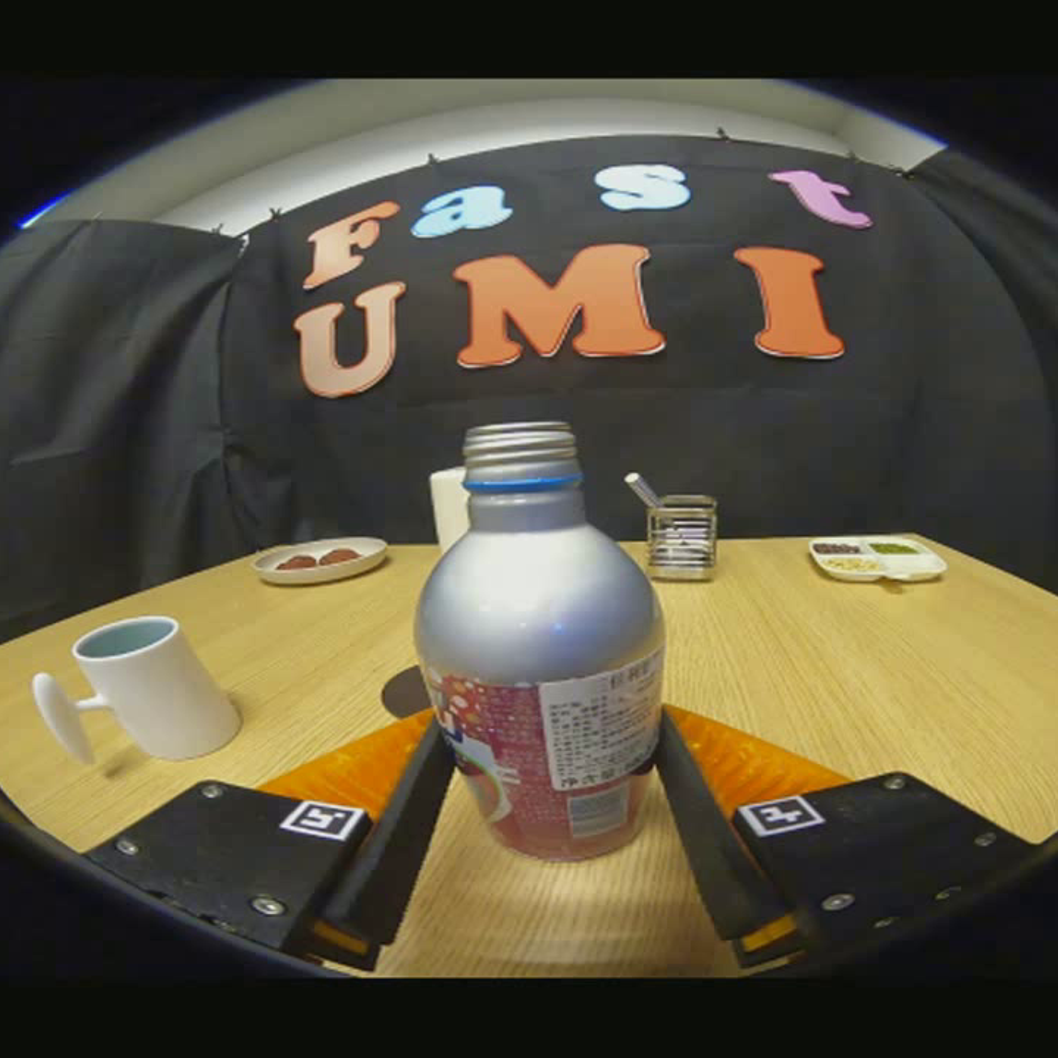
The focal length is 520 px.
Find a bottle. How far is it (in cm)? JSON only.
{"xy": [541, 661], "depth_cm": 9.7}
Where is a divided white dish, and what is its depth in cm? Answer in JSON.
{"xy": [879, 557], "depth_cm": 40.8}
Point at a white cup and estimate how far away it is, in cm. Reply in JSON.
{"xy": [152, 686], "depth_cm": 15.4}
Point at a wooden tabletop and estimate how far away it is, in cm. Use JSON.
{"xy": [908, 676], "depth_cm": 21.6}
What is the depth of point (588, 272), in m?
0.61
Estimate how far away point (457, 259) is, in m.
0.67
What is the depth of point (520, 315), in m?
0.66
